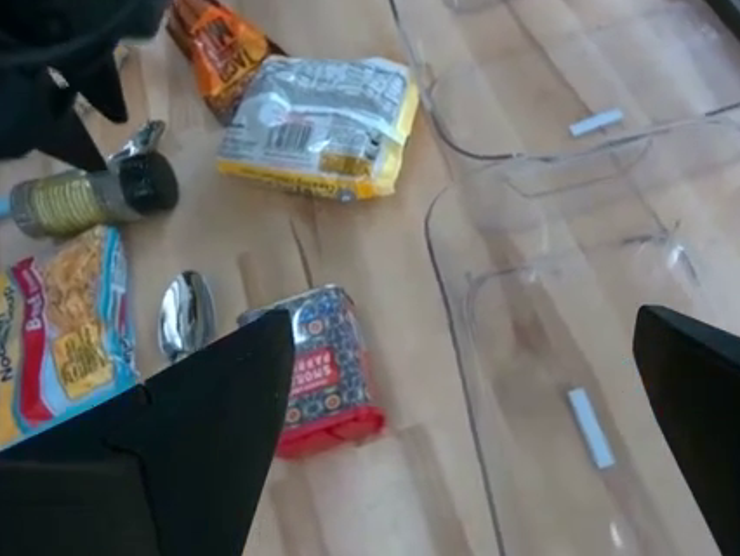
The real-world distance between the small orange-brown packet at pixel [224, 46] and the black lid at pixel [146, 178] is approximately 14.1 cm.
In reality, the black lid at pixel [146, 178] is 3.8 cm wide.
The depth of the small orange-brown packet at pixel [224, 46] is 46.6 cm.
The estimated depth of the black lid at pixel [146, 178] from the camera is 39.5 cm.
